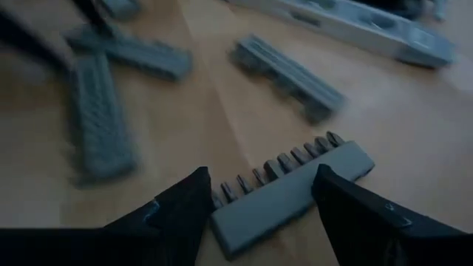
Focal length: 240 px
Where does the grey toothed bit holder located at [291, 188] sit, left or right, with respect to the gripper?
Right.

